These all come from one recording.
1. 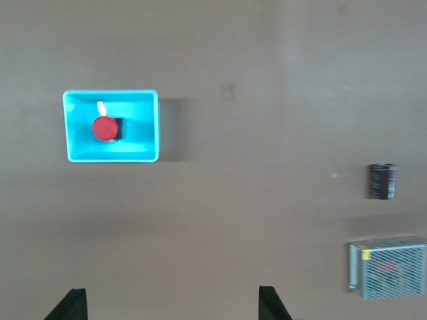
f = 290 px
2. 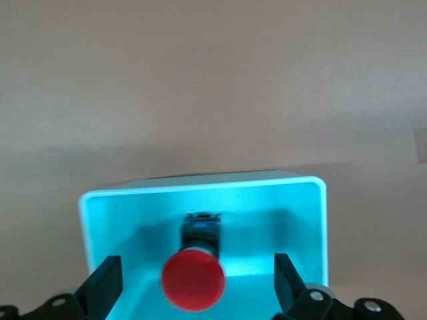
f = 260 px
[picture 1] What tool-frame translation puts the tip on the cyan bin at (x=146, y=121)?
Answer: left 7.3 cm; up 14.1 cm; forward 36.7 cm
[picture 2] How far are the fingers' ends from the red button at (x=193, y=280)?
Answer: 2.0 cm
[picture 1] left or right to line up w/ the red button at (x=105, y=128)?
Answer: left
